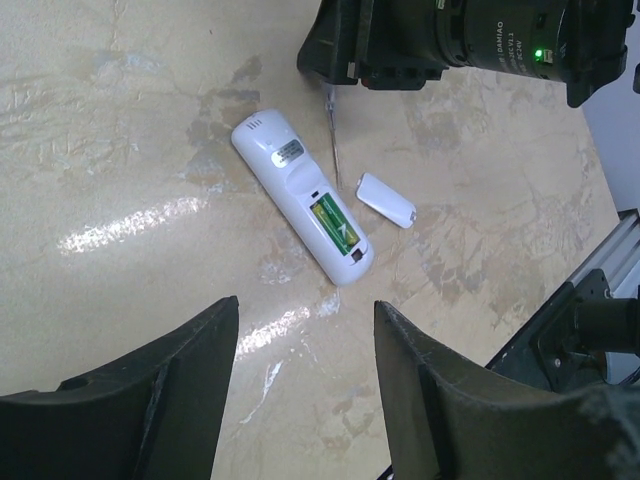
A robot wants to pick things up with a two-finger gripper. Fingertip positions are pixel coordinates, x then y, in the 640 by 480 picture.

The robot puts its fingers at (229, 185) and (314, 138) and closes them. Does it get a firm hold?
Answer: Yes

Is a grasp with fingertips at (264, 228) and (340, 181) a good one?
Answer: Yes

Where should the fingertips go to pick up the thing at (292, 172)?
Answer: [[261, 228], [341, 179]]

